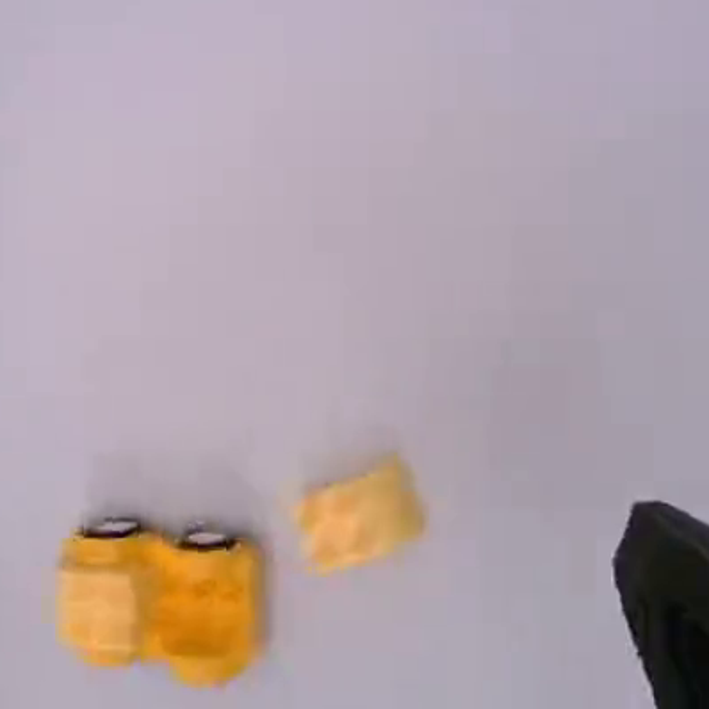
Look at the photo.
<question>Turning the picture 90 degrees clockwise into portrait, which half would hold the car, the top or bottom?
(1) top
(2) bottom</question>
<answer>1</answer>
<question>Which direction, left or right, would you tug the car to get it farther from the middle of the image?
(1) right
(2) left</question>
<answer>2</answer>
